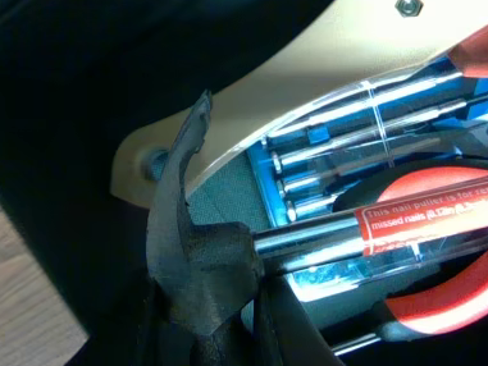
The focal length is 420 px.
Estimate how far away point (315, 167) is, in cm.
15.2
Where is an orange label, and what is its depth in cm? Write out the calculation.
Location: (484, 202)
Edge pixels: (443, 189), (454, 233)
Apparent span = √((454 − 443)² + (233 − 189)²) = 45 px
Real span ≈ 1.0 cm
Distance from the camera = focal length × real span ÷ apparent span = 420 × 1.0 ÷ 45 = 9.3 cm
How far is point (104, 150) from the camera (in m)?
0.149
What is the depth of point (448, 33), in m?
0.123
